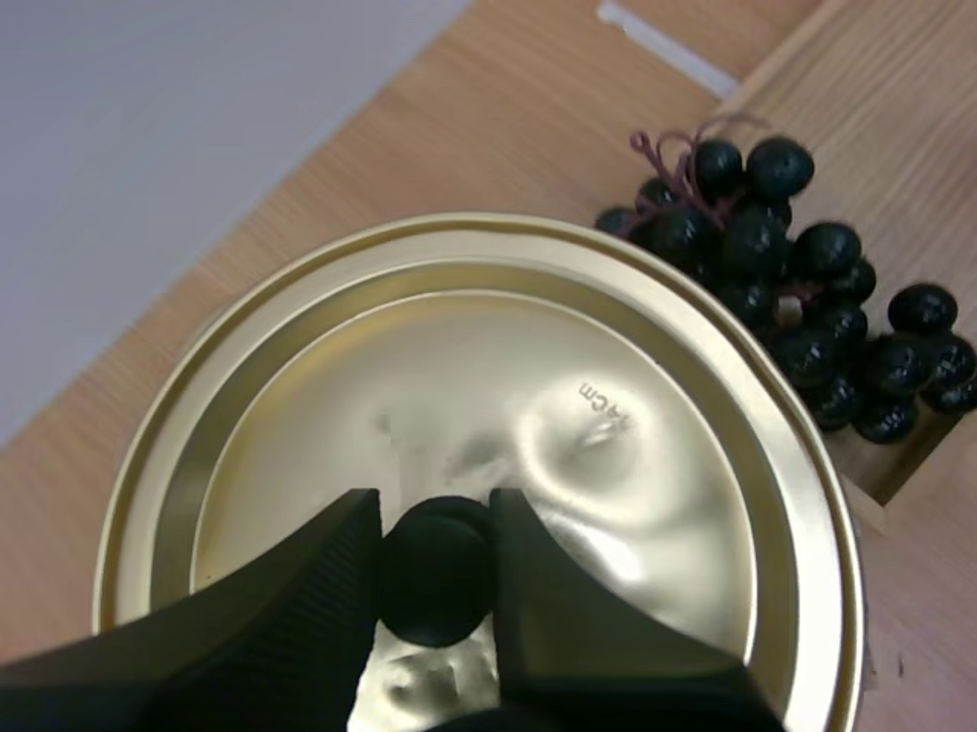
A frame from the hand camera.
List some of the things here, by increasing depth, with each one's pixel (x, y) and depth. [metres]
- black grape bunch: [724, 220]; 0.226 m
- wooden tray: [883, 93]; 0.270 m

